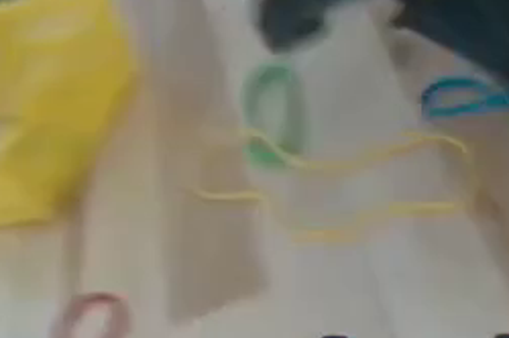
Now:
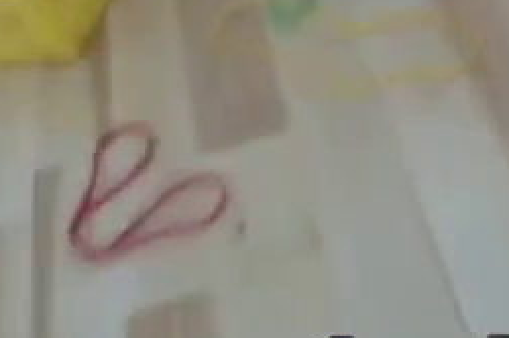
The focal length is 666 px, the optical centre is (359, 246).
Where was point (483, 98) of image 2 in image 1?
[491, 241]
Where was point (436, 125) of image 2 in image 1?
[437, 278]
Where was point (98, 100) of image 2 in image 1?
[72, 267]
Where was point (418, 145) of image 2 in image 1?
[415, 305]
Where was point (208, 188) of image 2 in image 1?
out of view
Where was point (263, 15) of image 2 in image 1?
[247, 157]
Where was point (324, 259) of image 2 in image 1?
out of view
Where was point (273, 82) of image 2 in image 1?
[254, 235]
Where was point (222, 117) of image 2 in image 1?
[197, 279]
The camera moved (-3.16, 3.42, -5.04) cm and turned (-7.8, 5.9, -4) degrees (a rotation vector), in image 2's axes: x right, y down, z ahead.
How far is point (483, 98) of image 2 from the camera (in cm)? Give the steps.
In image 1: (491, 241)
Lens distortion: small
With the camera's turn undone = (491, 241) rotated by (7.8, -5.9, 4) degrees = (425, 157)
Disparity in y = 157 - 98 = 59 px
Pixels from centre = 157 - 246 = -89 px
Depth = (focal length * move down - pixels from centre * move ahead) / disparity = (666 * 3.42 - (-89) * (-5.04)) / 59 = (2277.72 - 448.56) / 59 = 1829.16 / 59 = 31.0 cm
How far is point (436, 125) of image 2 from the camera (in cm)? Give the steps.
In image 1: (437, 278)
Lens distortion: small
With the camera's turn undone = (437, 278) rotated by (7.8, -5.9, 4) degrees = (369, 190)
Disparity in x = 369 - 436 = -67 px
Pixels from centre = 369 - 359 = 10 px
Depth = (focal length * move right - pixels from centre * move ahead) / disparity = (666 * (-3.16) - 10 * (-5.04)) / (-67) = (-2104.56 - (-50.4)) / (-67) = -2054.16 / (-67) = 30.7 cm
